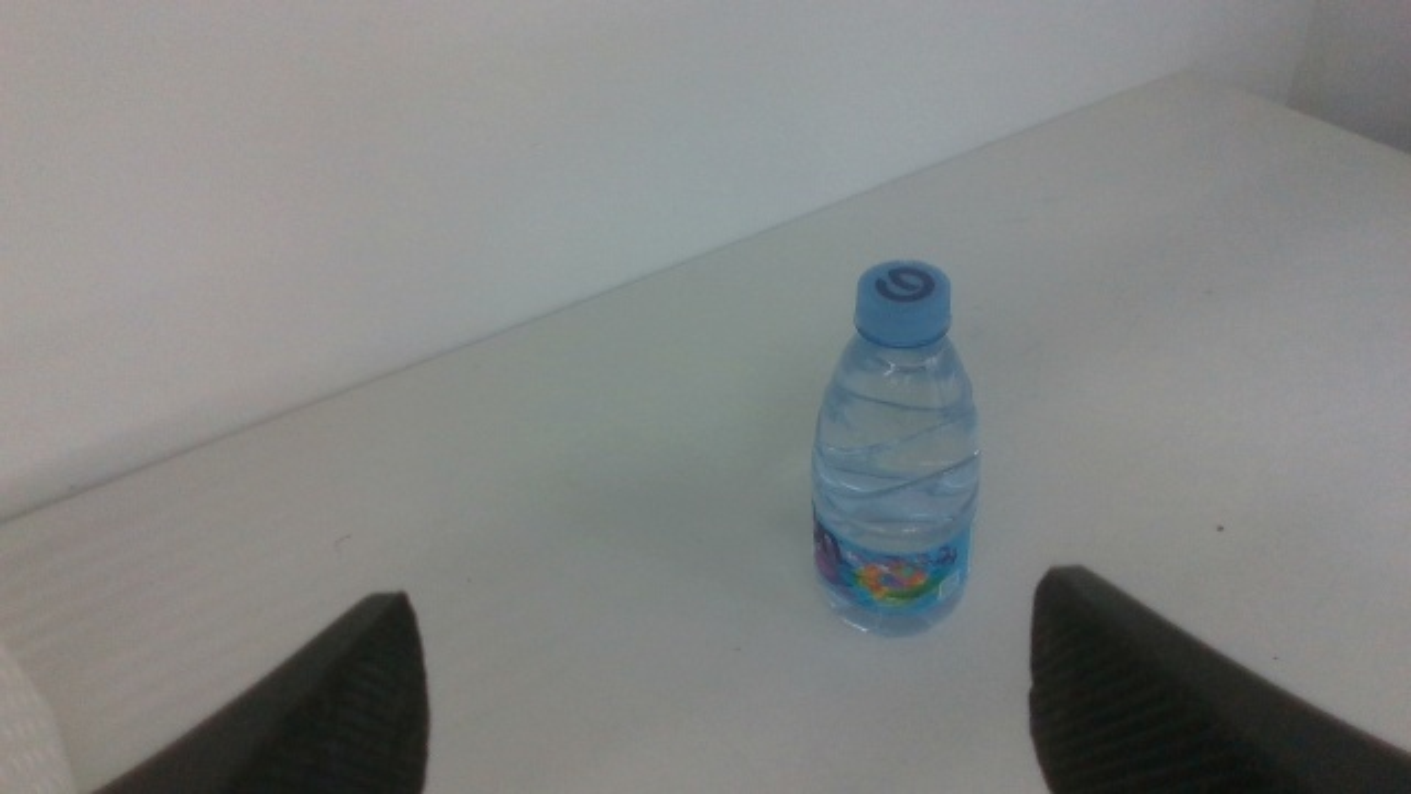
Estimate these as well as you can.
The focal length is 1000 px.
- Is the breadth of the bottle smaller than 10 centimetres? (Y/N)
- Y
